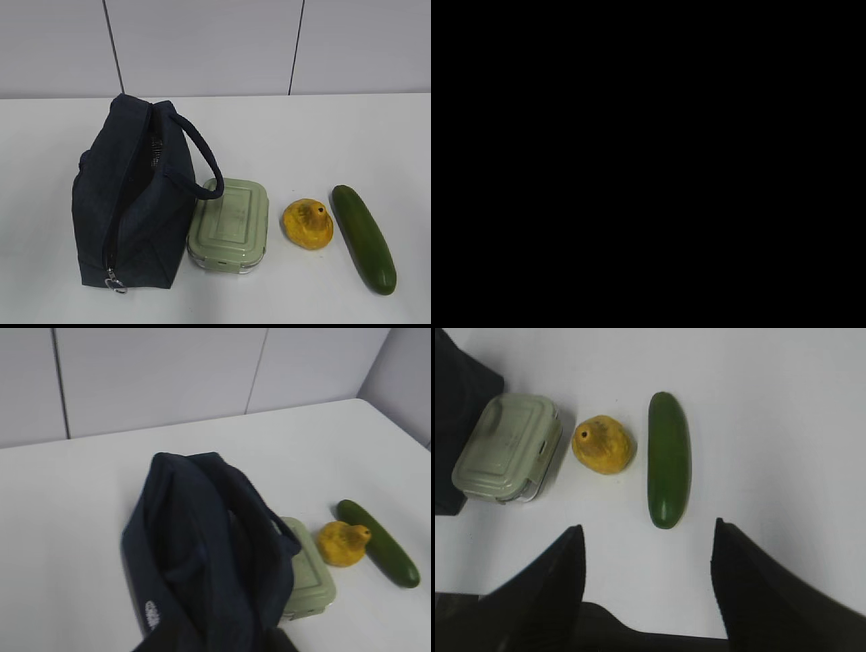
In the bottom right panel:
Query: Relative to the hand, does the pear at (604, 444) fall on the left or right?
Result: left
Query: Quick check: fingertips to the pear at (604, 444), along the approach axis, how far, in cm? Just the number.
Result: 25.3
